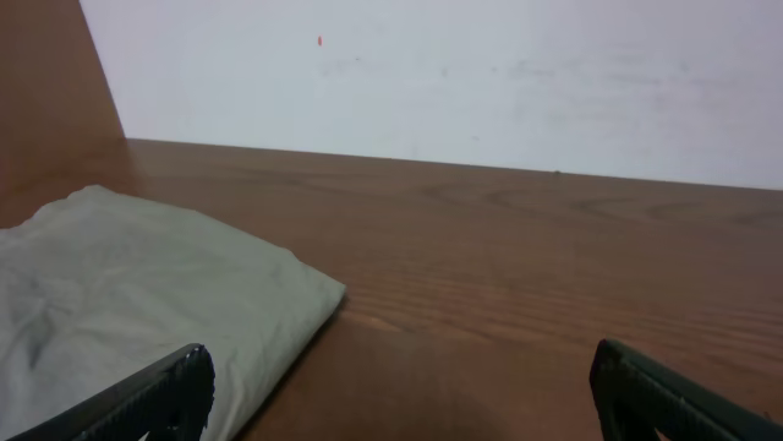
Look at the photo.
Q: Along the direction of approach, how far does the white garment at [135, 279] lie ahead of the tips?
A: 155 mm
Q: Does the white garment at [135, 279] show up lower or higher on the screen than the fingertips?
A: higher
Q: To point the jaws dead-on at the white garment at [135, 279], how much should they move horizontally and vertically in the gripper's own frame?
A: 179 mm to the left and 84 mm down
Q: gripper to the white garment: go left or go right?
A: left
